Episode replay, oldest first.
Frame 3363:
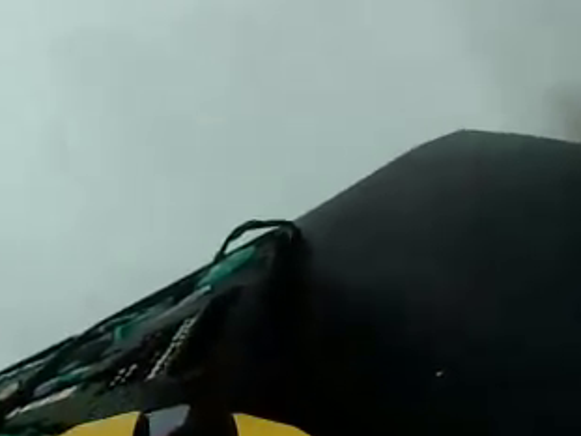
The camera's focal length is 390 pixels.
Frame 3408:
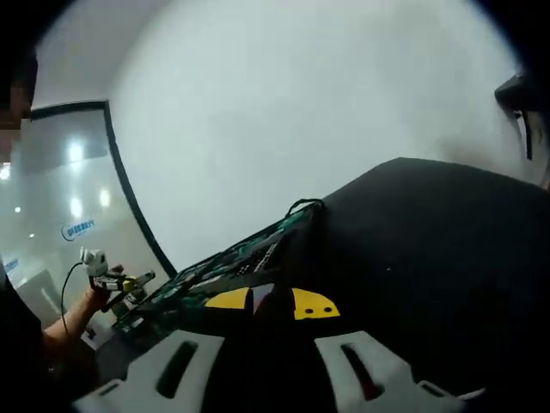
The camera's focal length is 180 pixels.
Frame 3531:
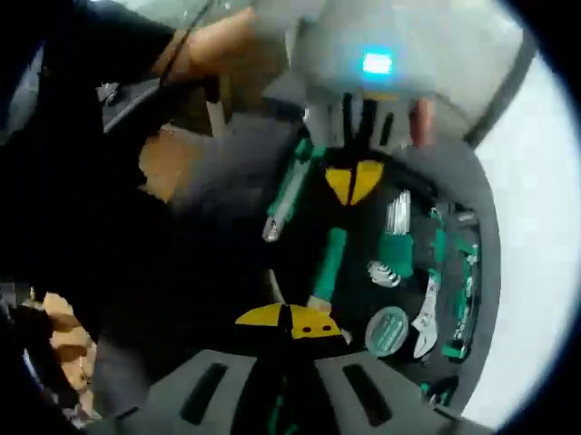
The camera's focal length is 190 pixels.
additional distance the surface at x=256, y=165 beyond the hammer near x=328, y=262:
5.8 cm
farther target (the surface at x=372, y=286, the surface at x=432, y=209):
The surface at x=432, y=209
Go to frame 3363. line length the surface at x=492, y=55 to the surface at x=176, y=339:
55.4 cm
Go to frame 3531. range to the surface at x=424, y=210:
21.9 cm
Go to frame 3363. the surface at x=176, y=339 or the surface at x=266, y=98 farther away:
The surface at x=266, y=98
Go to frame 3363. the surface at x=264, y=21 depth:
51.5 cm
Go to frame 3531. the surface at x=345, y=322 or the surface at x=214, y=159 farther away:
The surface at x=214, y=159
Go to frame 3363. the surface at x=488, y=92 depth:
50.7 cm
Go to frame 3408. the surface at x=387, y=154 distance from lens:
45.4 cm
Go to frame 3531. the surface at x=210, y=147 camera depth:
24.7 cm
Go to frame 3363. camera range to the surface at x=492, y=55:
49.1 cm
